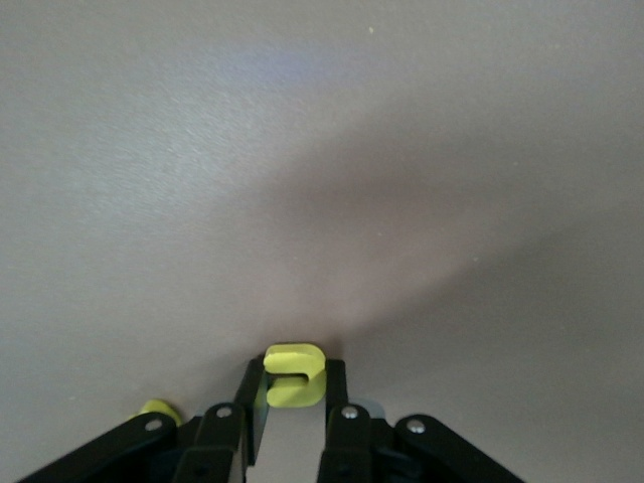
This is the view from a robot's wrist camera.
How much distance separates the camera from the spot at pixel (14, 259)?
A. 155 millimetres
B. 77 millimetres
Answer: A
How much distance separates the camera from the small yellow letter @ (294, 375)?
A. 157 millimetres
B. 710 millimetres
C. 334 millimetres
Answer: A
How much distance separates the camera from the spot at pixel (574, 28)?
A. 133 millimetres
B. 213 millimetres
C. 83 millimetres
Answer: A
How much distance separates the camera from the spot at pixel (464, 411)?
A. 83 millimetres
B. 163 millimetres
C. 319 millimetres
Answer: B
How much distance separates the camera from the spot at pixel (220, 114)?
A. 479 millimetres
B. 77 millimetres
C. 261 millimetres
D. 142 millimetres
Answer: D
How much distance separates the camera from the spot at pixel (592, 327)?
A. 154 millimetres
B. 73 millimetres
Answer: A
